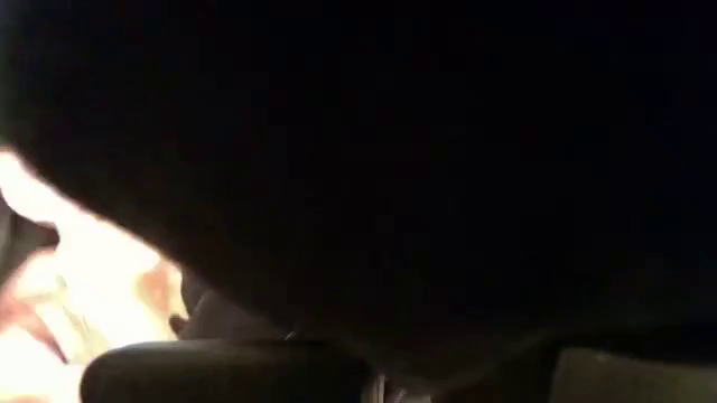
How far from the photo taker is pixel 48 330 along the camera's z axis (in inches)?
13.62

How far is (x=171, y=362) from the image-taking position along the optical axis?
3.5 cm

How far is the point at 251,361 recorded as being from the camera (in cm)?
3.6

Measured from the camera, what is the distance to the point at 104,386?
36 mm
